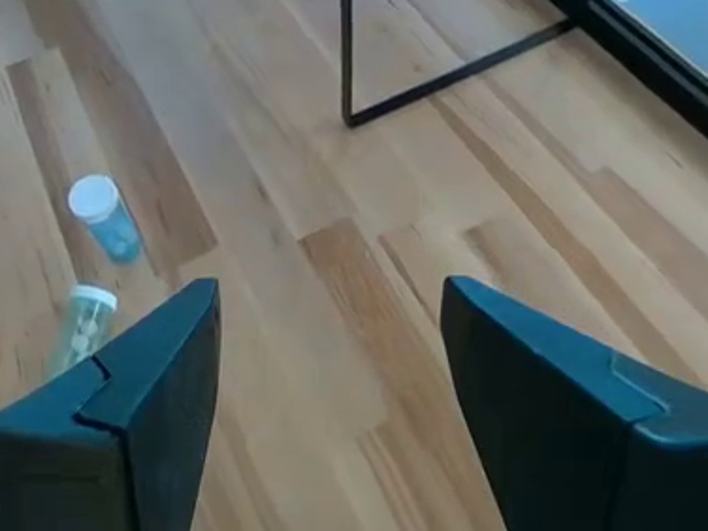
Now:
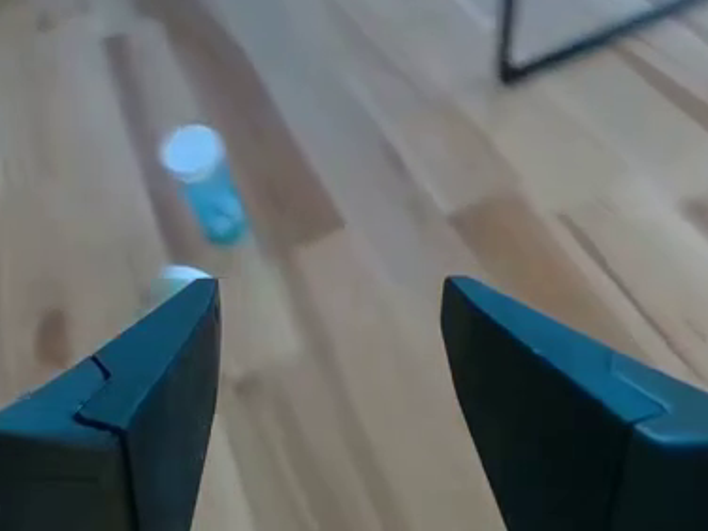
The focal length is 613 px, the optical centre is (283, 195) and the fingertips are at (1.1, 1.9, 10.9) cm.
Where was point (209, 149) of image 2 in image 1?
[108, 195]
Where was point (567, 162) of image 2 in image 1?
[390, 196]
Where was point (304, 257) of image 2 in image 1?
[185, 273]
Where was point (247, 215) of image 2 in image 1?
[140, 236]
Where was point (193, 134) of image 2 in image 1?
[94, 181]
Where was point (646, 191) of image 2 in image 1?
[442, 219]
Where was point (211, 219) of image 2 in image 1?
[112, 241]
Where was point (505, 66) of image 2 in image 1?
[348, 110]
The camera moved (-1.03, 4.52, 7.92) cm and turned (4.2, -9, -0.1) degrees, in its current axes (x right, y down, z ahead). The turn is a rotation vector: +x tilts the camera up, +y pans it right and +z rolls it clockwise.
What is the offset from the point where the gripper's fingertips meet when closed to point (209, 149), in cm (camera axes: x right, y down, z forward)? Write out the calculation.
Match in image 1: (108, 195)
Lens distortion: small
Corrected for the turn = (108, 195) rotated by (-4.2, 9, 0.1) degrees = (208, 239)
Disparity in y = 239 − 149 = 90 px
Pixels from centre = 239 − 195 = 44 px
Depth = (focal length × move down − pixels from centre × move ahead) / disparity = (613 × 4.52 − 44 × 7.92) / 90 = (2770.76 − 348.48) / 90 = 2422.28 / 90 = 26.9 cm
Right of the camera = (x − centre x) × depth / focal length = (209 − 283) × 26.9 / 613 = -3.2 cm
Down from the camera = (y − centre y) × depth / focal length = (149 − 195) × 26.9 / 613 = -2.0 cm
From the fingertips = (right, down, depth) − fingertips = (-3.2, -2.0, 26.9) − (1.1, 1.9, 10.9) = (-4.3, -3.9, 16.0) cm
Is that point where the fingertips would close? no
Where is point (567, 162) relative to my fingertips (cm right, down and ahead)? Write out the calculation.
Match in image 1: (390, 196)
Lens distortion: small
Corrected for the turn = (390, 196) rotated by (-4.2, 9, 0.1) degrees = (493, 242)
Disparity in y = 242 − 162 = 80 px
Pixels from centre = 242 − 195 = 47 px
Depth = (focal length × move down − pixels from centre × move ahead) / disparity = (613 × 4.52 − 47 × 7.92) / 80 = (2770.76 − 372.24) / 80 = 2398.52 / 80 = 30.0 cm
Right of the camera = (x − centre x) × depth / focal length = (567 − 283) × 30.0 / 613 = 13.9 cm
Down from the camera = (y − centre y) × depth / focal length = (162 − 195) × 30.0 / 613 = -1.6 cm
From the fingertips = (right, down, depth) − fingertips = (13.9, -1.6, 30.0) − (1.1, 1.9, 10.9) = (12.8, -3.5, 19.1) cm
Is that point where the fingertips would close? no
